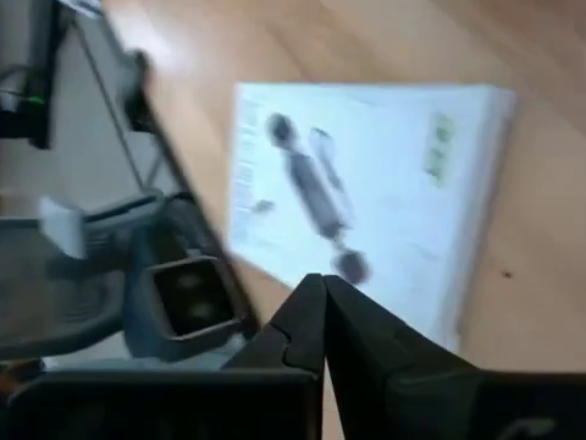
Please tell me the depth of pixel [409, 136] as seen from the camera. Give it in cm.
13.8 centimeters

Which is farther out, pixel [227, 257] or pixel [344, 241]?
pixel [227, 257]

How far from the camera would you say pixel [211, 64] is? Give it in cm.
22.9 centimeters

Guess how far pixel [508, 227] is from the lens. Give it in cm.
11.8 centimeters

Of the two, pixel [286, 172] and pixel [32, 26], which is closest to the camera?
pixel [286, 172]

